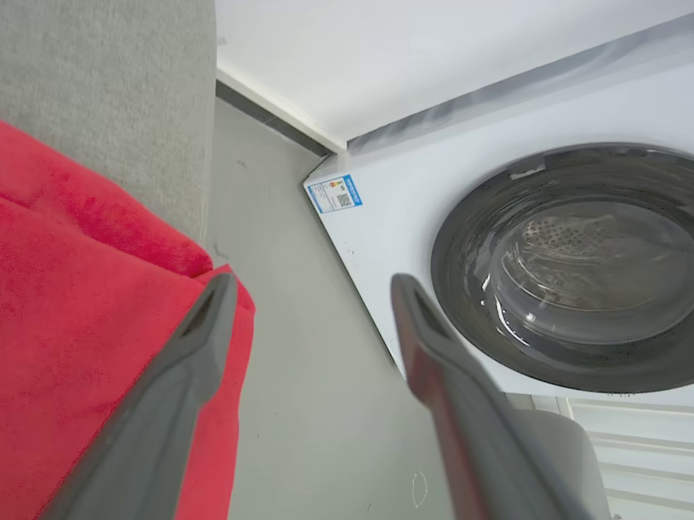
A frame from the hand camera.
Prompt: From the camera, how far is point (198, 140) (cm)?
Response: Close to 22.7 centimeters.

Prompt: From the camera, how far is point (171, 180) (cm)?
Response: Close to 20.5 centimeters.

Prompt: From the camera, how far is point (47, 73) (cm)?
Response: Close to 15.6 centimeters.

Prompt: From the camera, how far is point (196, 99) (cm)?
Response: Close to 23.0 centimeters.

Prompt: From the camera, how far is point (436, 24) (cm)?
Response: Close to 54.1 centimeters.

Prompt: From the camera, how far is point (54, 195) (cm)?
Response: Close to 13.7 centimeters.

